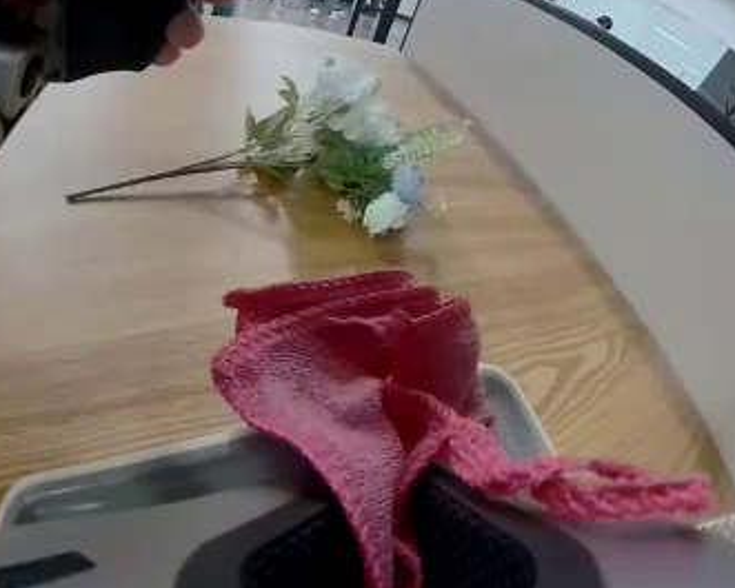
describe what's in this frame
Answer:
A gripper is holding a crumpled pink cloth over a grey tray on a table, with a sprig of white and pale blue flowers lying behind it.
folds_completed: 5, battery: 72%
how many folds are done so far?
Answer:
5 folds are done.
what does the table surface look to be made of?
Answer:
It looks like wood or a wood-grain laminate.
Please report the distance between the lens and the cloth at (356, 373). Report lengths in millimeters. Number only.
Answer:
118
